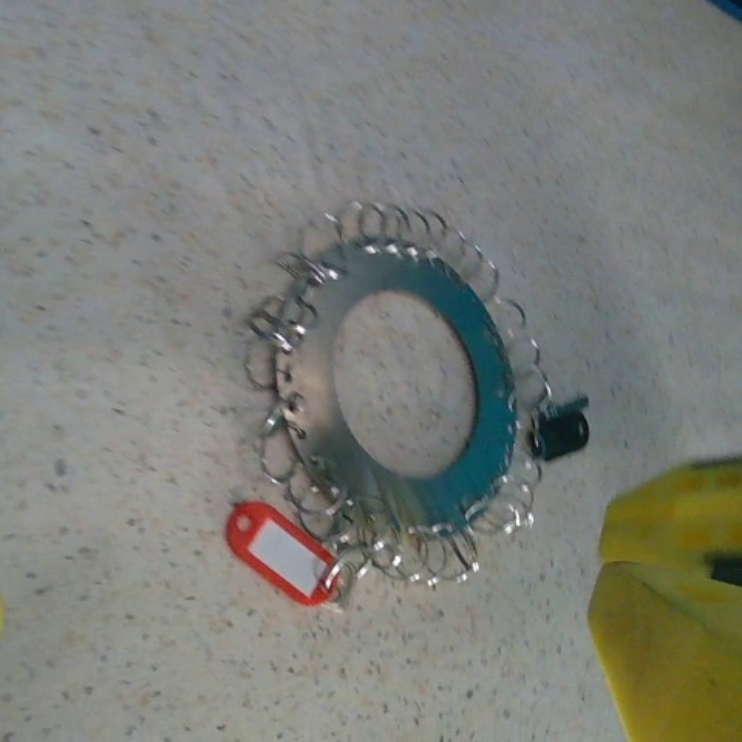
**Question:** what depth is the red tag at pixel 283,554 at
Roughly is fine.
**Answer:** about 22 cm

